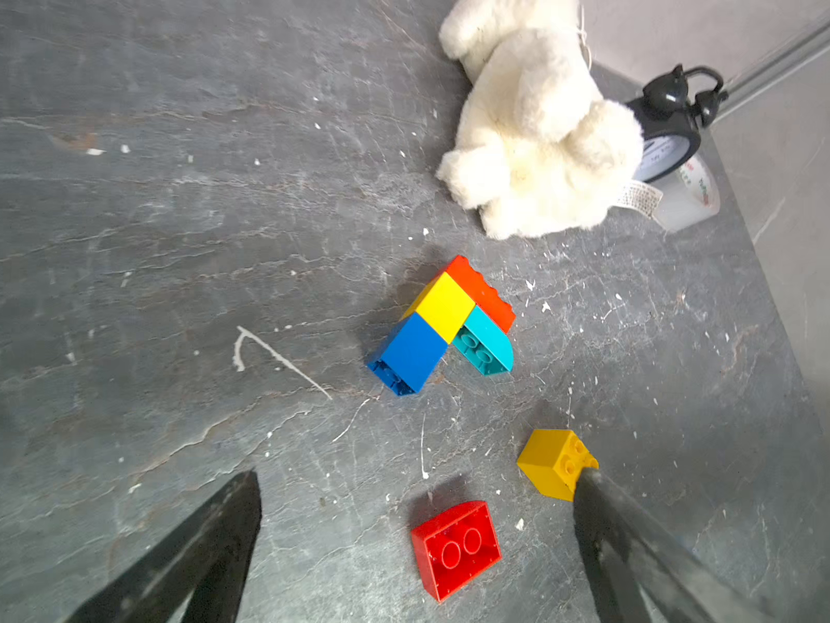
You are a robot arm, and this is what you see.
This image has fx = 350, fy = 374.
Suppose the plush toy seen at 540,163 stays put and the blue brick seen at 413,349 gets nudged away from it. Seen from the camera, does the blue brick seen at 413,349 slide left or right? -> left
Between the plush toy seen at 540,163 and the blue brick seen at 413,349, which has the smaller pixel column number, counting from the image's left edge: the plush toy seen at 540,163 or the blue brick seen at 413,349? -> the blue brick
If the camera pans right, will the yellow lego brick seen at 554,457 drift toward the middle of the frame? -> yes
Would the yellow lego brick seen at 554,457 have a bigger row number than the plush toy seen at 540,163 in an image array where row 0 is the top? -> yes
